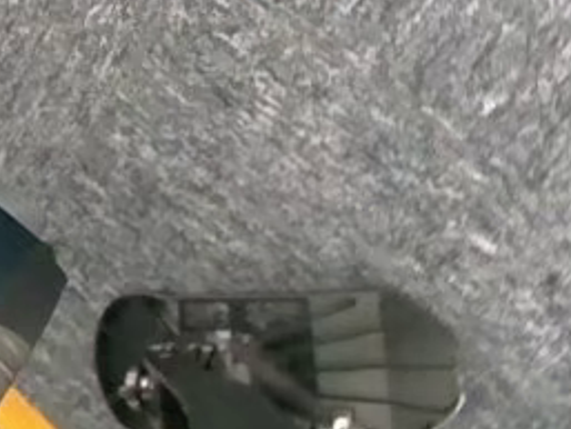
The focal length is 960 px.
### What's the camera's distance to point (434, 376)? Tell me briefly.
Judging by eye, point (434, 376) is 0.629m from the camera.

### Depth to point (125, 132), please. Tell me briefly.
Judging by eye, point (125, 132) is 0.668m from the camera.

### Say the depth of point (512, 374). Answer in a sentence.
The distance from the camera to point (512, 374) comes out to 0.643m.

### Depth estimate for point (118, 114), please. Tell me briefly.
The depth of point (118, 114) is 0.667m.

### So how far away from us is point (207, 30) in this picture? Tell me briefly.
Point (207, 30) lies at roughly 0.645m from the camera.

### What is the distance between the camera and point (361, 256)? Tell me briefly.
Point (361, 256) is at a depth of 0.650m.

